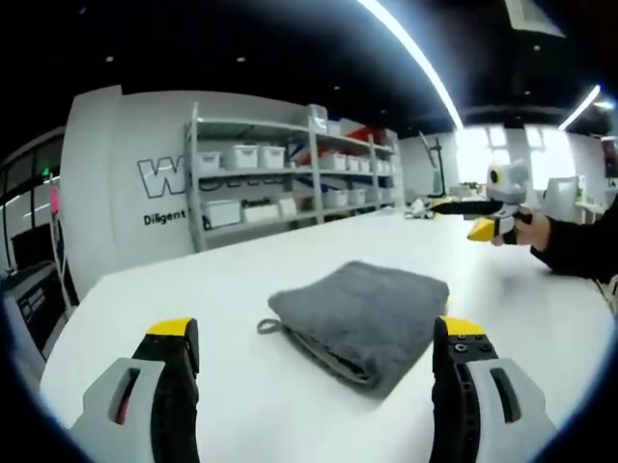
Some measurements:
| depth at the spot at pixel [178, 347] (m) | 0.069 |
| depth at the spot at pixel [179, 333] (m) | 0.078 |
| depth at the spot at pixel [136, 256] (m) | 1.446 |
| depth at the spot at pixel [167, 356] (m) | 0.060 |
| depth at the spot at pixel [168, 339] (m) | 0.072 |
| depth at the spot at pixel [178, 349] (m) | 0.068 |
